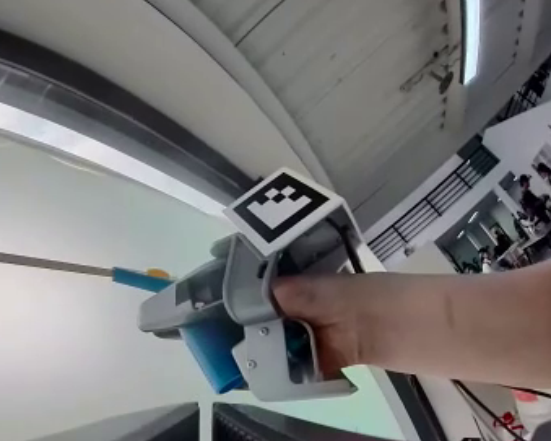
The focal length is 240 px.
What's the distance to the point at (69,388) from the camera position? Around 10.8 cm.
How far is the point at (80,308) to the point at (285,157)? Around 144.7 cm.
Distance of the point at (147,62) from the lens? Around 75.3 cm.
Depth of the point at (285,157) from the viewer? Around 152.1 cm.
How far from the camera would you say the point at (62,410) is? Around 9.2 cm.
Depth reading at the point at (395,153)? Around 290.8 cm.
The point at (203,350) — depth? Around 16.8 cm.
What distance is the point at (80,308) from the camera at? Around 16.6 cm.
